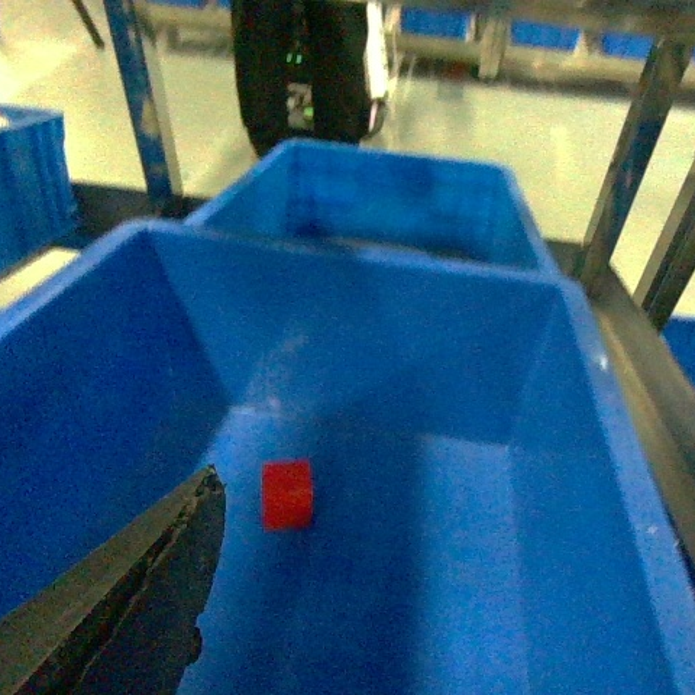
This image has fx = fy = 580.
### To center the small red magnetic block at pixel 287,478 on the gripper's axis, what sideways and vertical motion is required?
10.6 centimetres to the left / 22.2 centimetres down.

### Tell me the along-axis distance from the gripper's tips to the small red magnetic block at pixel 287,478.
Roughly 25.0 centimetres.

